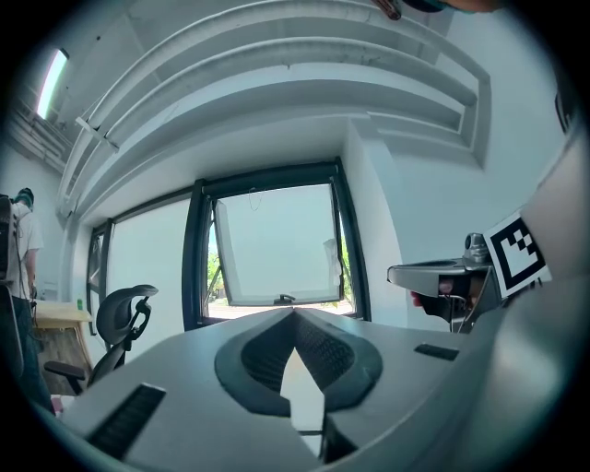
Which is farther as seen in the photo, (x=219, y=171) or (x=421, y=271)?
(x=219, y=171)

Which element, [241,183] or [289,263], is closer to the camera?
[241,183]

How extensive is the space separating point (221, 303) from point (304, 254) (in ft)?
2.260

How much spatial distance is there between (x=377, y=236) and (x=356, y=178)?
0.289m

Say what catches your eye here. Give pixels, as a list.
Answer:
- window [276,249]

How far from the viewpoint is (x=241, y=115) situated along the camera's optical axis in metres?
0.561

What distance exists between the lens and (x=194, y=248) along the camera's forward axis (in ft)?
2.231

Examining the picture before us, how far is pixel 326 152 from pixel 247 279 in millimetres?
951

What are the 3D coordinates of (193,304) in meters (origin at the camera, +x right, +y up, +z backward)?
(-0.544, -0.368, -0.597)

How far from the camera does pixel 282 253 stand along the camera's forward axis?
0.889 m

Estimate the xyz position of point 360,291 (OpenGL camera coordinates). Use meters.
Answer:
(0.300, -0.259, -0.579)

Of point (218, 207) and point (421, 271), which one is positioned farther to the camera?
point (218, 207)

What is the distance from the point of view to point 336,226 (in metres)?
0.843

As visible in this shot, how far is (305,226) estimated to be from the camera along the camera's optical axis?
0.873 meters

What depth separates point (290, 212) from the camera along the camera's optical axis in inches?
34.36

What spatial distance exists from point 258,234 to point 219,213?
1.035ft

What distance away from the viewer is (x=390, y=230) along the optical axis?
38.1cm

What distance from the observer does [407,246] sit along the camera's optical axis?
1.131 ft
